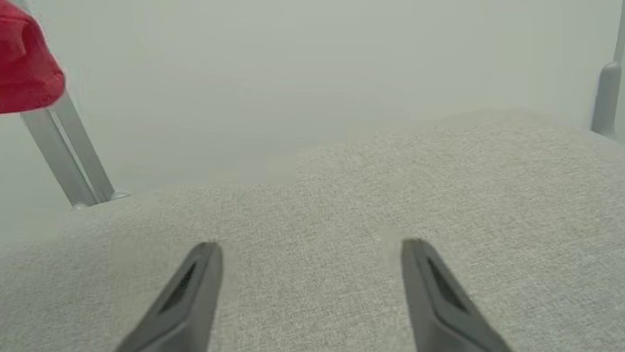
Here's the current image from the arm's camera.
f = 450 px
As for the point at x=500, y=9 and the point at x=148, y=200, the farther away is the point at x=500, y=9.
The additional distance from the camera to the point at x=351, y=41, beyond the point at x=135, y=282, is 0.447 m.
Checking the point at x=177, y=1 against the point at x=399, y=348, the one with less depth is the point at x=399, y=348.
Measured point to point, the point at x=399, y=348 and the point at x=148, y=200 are 0.289 m apart.
